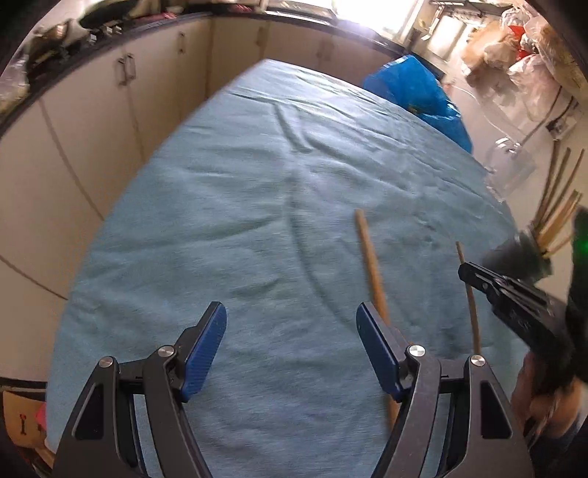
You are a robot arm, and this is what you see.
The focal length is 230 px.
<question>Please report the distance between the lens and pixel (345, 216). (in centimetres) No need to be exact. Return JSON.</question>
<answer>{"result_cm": 21}</answer>
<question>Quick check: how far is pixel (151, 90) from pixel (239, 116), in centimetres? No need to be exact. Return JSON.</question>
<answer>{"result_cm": 96}</answer>
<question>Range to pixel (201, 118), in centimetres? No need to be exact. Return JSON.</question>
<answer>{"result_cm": 23}</answer>
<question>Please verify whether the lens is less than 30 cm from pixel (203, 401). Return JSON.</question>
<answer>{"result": true}</answer>
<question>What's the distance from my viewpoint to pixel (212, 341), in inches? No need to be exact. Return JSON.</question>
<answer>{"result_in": 4}</answer>
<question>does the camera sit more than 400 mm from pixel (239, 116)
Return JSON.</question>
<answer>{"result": false}</answer>
